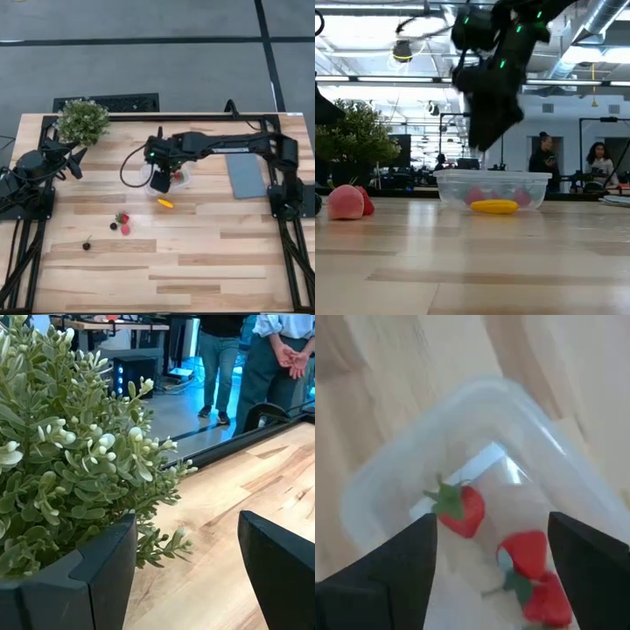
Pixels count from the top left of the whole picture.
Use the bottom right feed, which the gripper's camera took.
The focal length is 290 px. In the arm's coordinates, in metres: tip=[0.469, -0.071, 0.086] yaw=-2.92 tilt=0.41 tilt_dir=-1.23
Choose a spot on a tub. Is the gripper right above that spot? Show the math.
Tub: pixel (448, 446)
Spot straight below the gripper: (487, 506)
Gap right in the image ≈ -0.029 m
Gap up in the image ≈ 0.044 m
Image right, in the arm's axes = (cos(yaw), sin(yaw)) = (cos(-2.92), sin(-2.92)) = (-0.976, -0.220)
Image up, in the arm's axes = (-sin(yaw), cos(yaw)) = (0.220, -0.976)
Move = gap right * image right + gap up * image up = -0.029 * (-0.976, -0.220) + 0.044 * (0.220, -0.976) = (0.038, -0.037) m
Target = tip + move = (0.469, -0.071) + (0.038, -0.037) = (0.507, -0.108) m
Length of the move = sqrt(0.038^2 + (-0.037)^2) = 0.053 m
Lined up (within 0.02 m)? 0.053 >= 0.02, so no
